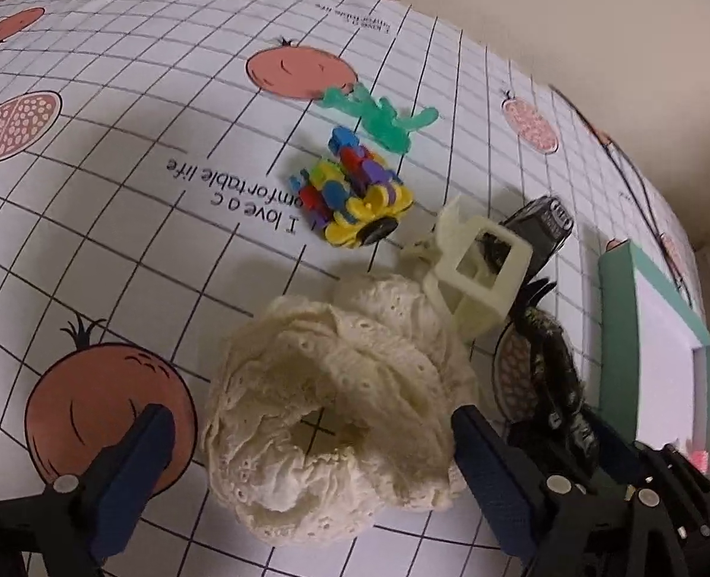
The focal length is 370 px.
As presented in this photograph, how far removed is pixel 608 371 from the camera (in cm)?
18.8

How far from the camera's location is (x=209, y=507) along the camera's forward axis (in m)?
0.10

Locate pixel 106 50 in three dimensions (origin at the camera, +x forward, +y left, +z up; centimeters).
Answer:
(15.9, 15.5, 16.2)

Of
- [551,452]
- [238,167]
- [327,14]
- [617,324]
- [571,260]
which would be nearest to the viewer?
[551,452]

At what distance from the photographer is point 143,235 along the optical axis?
0.425 ft

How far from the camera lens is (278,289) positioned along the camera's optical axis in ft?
0.46

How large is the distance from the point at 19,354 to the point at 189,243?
8.6cm

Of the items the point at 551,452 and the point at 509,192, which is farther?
the point at 509,192

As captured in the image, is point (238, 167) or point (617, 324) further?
point (617, 324)

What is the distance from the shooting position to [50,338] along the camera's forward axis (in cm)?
10.2

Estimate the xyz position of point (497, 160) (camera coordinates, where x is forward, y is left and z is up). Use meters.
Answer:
(0.225, -0.099, 0.087)

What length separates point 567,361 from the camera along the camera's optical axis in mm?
148

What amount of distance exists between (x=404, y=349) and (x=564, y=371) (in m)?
0.09

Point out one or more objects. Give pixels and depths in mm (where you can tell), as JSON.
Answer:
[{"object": "cream lace cloth", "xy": [335, 406]}, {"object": "yellow flower", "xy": [352, 192], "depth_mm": 132}]

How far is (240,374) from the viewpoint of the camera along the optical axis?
0.10 meters

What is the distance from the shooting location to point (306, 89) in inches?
7.50

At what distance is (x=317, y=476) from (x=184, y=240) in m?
0.10

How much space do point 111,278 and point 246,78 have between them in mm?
138
